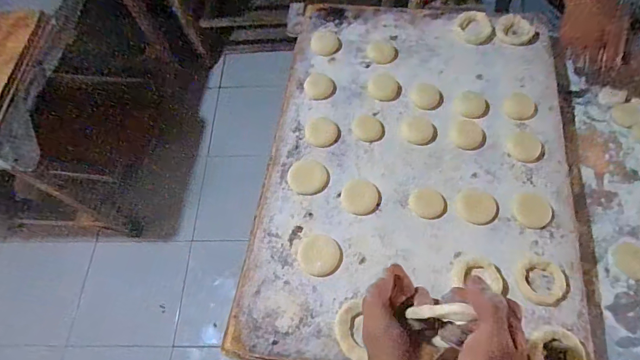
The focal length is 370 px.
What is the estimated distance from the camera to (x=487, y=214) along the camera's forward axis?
0.490 meters

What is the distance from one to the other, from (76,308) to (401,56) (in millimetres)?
1553

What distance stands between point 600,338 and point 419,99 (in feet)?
1.340

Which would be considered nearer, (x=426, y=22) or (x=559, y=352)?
(x=559, y=352)

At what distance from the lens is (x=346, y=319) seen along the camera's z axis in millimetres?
436

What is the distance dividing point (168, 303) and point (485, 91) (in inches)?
52.19

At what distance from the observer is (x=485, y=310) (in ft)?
0.900

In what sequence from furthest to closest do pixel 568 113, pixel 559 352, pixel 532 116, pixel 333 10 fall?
pixel 333 10 > pixel 568 113 > pixel 532 116 > pixel 559 352

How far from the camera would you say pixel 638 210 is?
0.529 metres

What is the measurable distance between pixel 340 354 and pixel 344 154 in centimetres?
27.2

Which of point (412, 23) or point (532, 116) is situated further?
point (412, 23)

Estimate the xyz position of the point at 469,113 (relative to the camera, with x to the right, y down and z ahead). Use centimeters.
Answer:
(23.2, -10.3, 56.8)

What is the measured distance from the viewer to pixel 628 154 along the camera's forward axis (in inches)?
22.47

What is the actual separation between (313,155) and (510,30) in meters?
0.415

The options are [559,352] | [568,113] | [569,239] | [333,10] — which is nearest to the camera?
[559,352]

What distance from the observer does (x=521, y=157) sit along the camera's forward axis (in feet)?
1.716

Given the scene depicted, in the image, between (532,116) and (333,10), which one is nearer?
(532,116)

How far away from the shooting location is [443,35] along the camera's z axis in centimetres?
64.8

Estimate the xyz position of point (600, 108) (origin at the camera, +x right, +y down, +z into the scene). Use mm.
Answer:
(486, -124, 625)

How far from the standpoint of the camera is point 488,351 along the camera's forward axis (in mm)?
268

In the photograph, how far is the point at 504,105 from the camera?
570mm

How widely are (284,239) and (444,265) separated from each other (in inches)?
8.29

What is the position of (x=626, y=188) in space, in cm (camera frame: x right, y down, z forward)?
(47.0, 1.3, 54.7)
